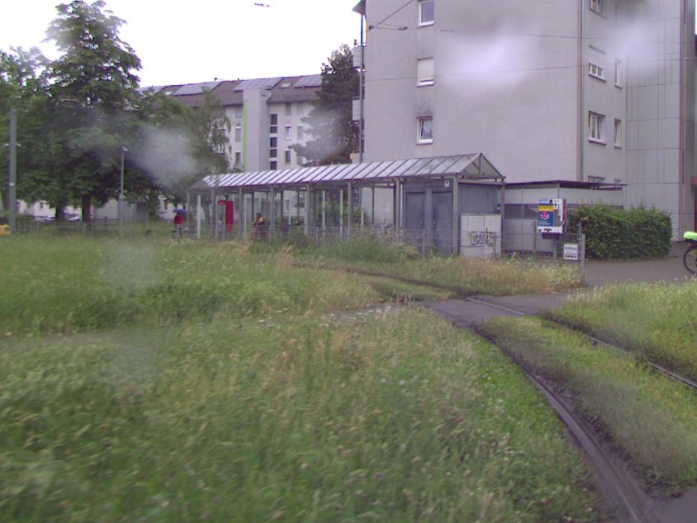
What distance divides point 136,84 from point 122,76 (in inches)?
110

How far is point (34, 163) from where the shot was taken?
4034 cm

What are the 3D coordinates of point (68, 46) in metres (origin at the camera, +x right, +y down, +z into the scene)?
(-15.60, -11.61, 43.13)

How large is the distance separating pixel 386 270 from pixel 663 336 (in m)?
10.7

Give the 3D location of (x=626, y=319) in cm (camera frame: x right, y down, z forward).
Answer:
(364, 72, 991)

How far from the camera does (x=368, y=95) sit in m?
36.8

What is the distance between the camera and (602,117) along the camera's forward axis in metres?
32.9

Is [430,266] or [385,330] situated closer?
[385,330]

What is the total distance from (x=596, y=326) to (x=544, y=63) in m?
22.9

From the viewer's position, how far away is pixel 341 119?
222 ft

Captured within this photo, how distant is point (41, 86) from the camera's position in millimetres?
40132

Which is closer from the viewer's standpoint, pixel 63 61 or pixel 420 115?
pixel 420 115

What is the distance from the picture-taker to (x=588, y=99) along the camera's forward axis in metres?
30.9

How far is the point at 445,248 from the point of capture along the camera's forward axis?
65.2ft

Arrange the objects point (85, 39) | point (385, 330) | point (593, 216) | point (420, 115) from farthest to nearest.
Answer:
point (85, 39), point (420, 115), point (593, 216), point (385, 330)

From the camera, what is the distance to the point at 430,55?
3461 cm

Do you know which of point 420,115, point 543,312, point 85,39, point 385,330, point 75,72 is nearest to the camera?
point 385,330

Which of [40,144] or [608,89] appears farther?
[40,144]

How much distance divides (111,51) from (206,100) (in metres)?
29.7

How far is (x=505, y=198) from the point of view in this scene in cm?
2483

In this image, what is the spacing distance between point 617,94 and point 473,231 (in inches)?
560

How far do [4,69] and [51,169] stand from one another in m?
33.6

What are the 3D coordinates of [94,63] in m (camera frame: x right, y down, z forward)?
(-14.53, -10.95, 44.36)
